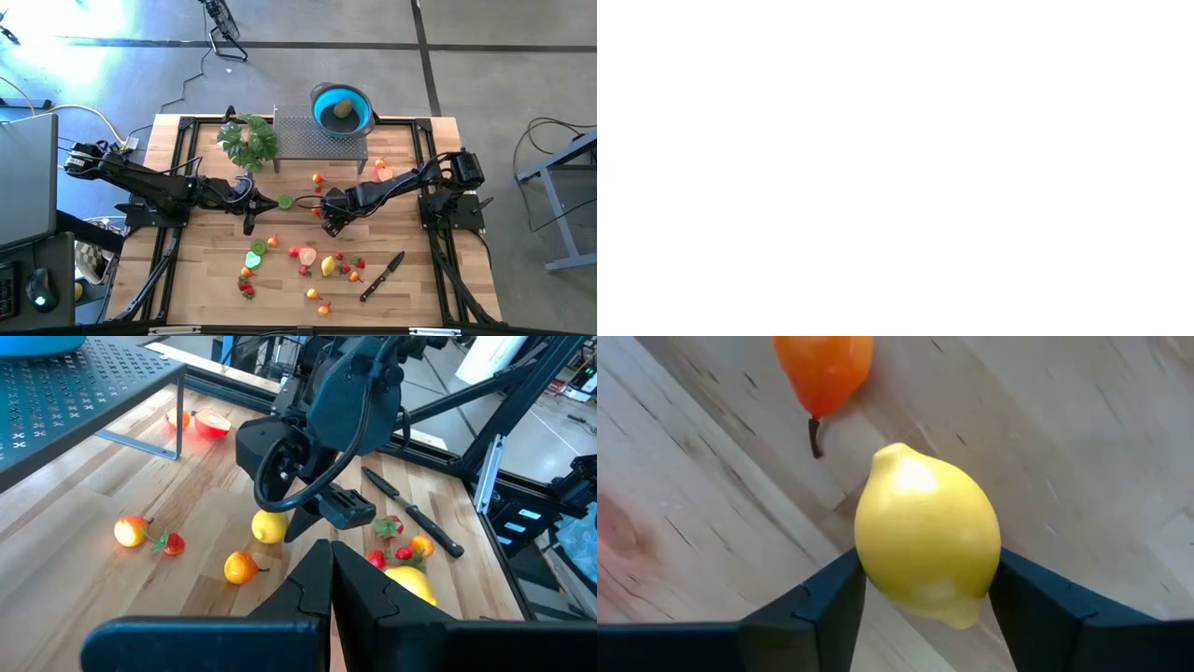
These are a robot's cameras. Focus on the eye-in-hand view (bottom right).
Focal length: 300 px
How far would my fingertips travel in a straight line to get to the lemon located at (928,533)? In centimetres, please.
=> About 3.1 cm
